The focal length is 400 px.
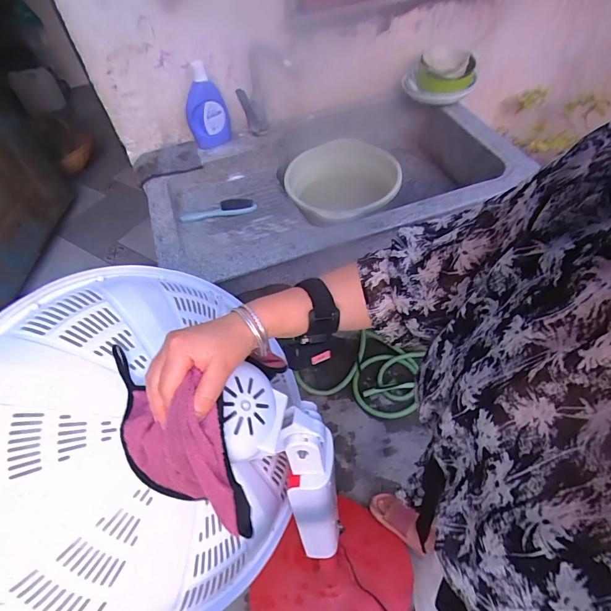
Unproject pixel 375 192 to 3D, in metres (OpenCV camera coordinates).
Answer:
(0.191, -0.311, 1.090)

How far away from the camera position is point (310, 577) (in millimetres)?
1095

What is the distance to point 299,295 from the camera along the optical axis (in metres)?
0.43

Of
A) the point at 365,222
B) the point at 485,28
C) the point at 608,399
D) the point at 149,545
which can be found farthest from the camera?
the point at 485,28

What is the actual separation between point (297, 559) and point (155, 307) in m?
0.93

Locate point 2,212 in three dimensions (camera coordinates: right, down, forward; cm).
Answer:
(-121.1, -37.2, 159.1)

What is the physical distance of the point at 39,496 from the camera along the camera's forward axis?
0.40 m

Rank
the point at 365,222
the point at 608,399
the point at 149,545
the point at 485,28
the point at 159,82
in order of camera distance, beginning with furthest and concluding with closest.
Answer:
1. the point at 485,28
2. the point at 159,82
3. the point at 365,222
4. the point at 149,545
5. the point at 608,399

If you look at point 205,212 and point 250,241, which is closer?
point 250,241

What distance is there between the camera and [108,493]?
42.2cm

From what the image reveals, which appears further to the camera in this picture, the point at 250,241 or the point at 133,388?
the point at 250,241

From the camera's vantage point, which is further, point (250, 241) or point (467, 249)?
point (250, 241)

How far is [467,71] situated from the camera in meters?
0.99

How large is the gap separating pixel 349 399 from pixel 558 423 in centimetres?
118.9

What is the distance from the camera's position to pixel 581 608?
211 millimetres

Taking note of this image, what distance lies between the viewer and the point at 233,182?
1055 mm

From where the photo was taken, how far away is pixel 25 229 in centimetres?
168.7

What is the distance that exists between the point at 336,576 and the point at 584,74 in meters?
1.64

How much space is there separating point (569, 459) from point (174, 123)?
109.1cm

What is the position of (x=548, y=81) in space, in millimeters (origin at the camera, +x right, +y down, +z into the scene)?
(751, -690, 1228)

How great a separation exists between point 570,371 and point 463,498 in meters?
0.15

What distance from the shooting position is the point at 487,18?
1.05 metres

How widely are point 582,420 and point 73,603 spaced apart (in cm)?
50.6
